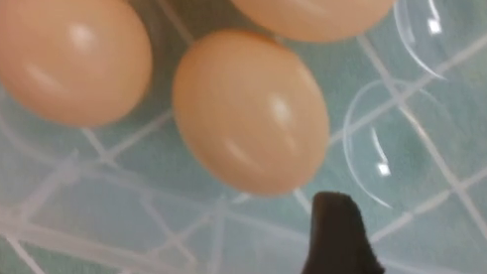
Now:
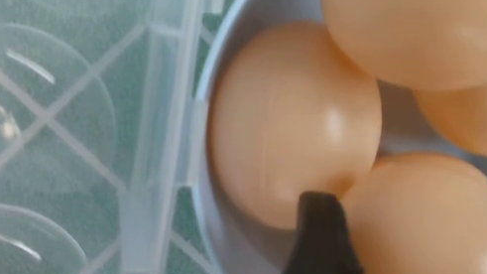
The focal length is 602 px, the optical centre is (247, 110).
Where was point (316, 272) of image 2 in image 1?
on the gripper
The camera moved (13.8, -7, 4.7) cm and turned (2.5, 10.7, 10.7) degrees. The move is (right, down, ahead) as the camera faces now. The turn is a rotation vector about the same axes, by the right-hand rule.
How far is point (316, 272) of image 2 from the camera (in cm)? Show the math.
In image 1: it moves with the camera, so can't triangulate
Depth by eye: about 8.3 cm
